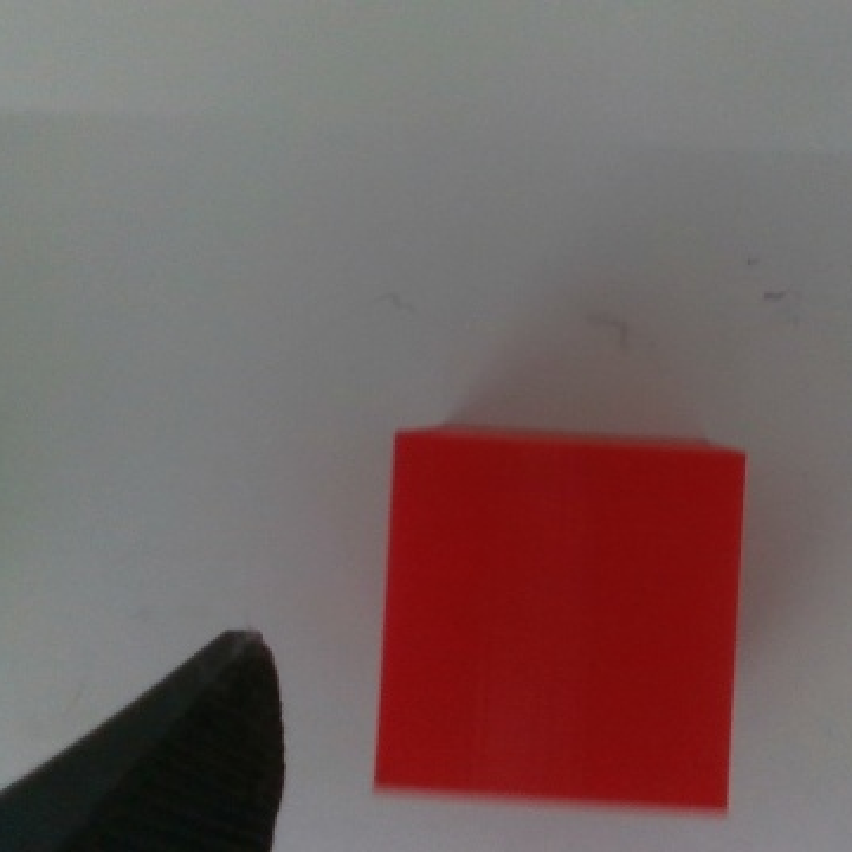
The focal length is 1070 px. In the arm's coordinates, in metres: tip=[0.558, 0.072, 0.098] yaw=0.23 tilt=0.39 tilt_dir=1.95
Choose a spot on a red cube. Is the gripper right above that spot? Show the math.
Red cube: pixel (562, 559)
Where the gripper would land: (606, 653)
Offset right in the picture ≈ -0.006 m
Offset up in the picture ≈ 0.013 m
Picture right, in the arm's axes = (cos(yaw), sin(yaw)) = (cos(0.23), sin(0.23)) = (0.974, 0.228)
Picture up, in the arm's axes = (-sin(yaw), cos(yaw)) = (-0.228, 0.974)
Move = offset right * picture right + offset up * picture up = -0.006 * (0.974, 0.228) + 0.013 * (-0.228, 0.974) = (-0.009, 0.011) m
Target = tip + move = (0.558, 0.072) + (-0.009, 0.011) = (0.549, 0.083) m
Distance to move = sqrt((-0.009)^2 + 0.011^2) = 0.014 m
Lined up (within 0.02 m)? 0.014 < 0.02, so yes
